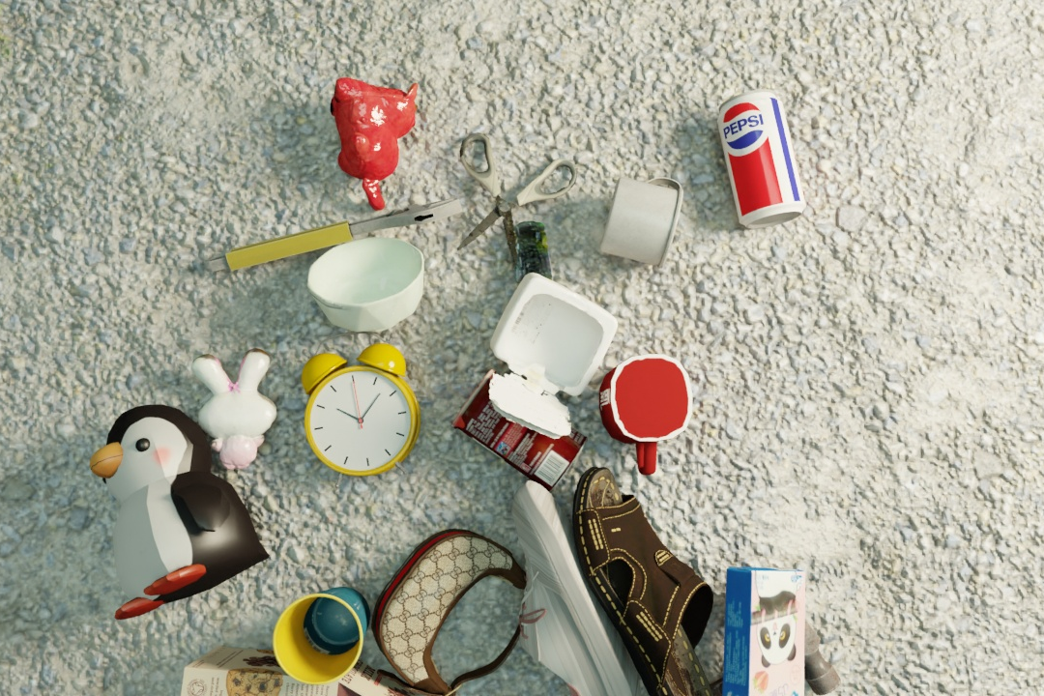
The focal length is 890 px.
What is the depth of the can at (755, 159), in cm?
94.0
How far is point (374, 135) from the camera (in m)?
0.879
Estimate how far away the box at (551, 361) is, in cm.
86.3
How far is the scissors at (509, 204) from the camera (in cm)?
93.7
